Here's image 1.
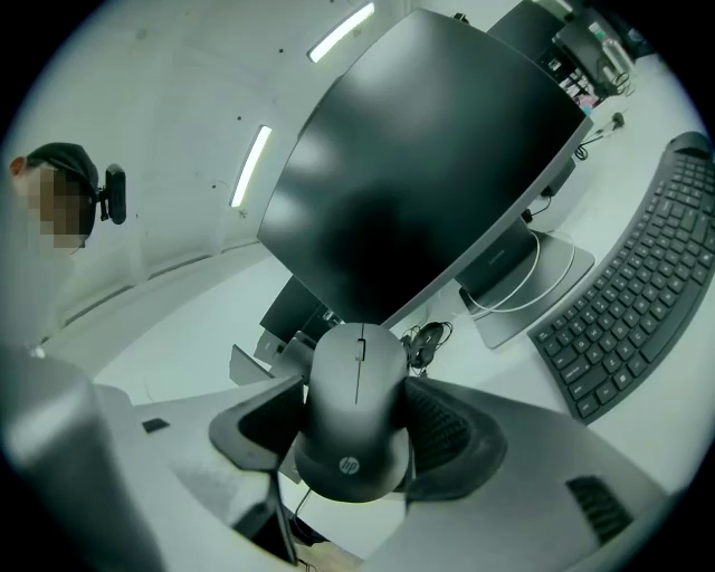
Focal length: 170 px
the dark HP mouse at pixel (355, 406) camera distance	3 inches
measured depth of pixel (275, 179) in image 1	106 inches
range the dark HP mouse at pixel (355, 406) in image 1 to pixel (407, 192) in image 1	9 inches
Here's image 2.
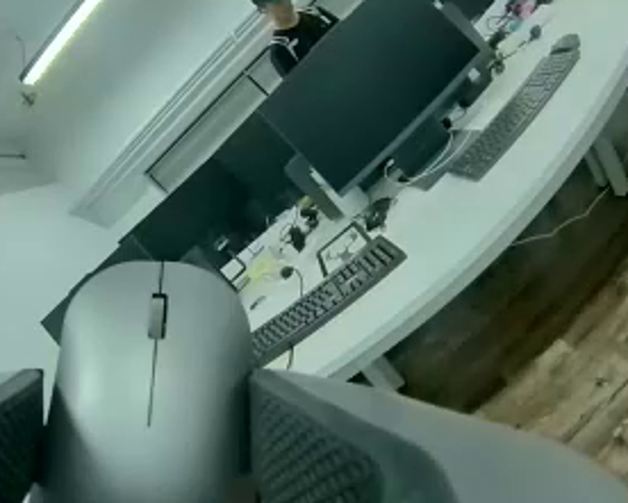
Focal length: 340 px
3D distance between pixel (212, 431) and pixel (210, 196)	53 inches
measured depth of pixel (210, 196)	54 inches
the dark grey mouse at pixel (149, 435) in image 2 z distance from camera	3 inches
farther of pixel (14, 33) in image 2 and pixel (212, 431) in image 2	pixel (14, 33) in image 2
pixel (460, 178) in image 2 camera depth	33 inches
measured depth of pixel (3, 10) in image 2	60 inches
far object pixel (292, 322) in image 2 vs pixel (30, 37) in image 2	pixel (30, 37) in image 2
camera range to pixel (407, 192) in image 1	8 inches
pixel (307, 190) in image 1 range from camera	9 inches
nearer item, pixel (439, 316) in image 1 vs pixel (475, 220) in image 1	pixel (475, 220) in image 1
